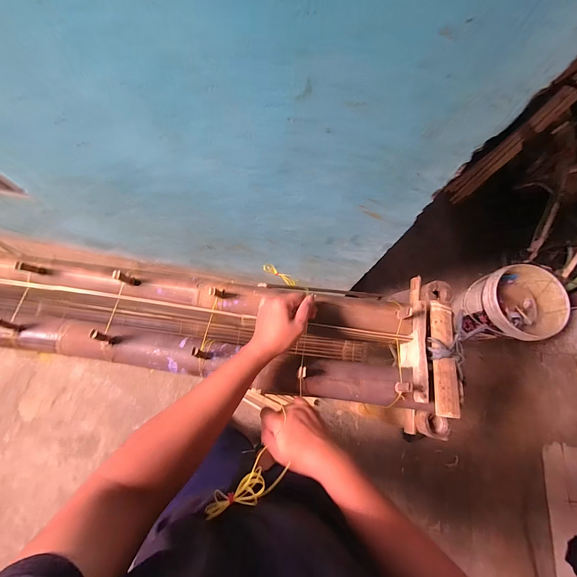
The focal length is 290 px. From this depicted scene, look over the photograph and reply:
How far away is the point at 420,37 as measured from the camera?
32.6 centimetres

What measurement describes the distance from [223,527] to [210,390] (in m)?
0.152

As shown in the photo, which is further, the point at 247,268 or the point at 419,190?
the point at 247,268

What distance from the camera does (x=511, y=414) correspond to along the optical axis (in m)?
1.397

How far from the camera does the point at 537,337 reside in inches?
42.93

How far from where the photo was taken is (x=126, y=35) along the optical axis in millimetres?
412

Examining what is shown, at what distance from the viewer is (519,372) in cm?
141.5

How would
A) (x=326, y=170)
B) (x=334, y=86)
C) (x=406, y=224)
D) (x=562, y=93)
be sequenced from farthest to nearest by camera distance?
(x=562, y=93)
(x=406, y=224)
(x=326, y=170)
(x=334, y=86)

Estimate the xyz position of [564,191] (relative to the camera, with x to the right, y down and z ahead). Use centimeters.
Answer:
(117.5, -41.2, 122.0)

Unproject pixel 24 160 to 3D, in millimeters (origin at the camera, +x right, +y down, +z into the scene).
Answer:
(-704, -342, 763)

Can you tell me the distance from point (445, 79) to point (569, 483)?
6.028 feet

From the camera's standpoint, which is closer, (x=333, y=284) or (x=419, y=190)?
(x=419, y=190)

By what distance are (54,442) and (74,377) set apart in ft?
0.918

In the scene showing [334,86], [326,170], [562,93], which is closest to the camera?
[334,86]

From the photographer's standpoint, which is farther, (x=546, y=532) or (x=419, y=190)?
(x=546, y=532)

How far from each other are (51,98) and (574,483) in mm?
2276

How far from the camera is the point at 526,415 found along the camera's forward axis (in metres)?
1.385

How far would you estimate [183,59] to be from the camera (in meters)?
0.428

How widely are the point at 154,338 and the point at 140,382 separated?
0.998m

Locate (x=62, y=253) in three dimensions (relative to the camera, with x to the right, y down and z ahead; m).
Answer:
(-1.197, -0.187, 1.514)

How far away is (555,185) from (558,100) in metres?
0.356

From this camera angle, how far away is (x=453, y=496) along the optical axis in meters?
1.319

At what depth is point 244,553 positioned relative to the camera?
0.886 ft
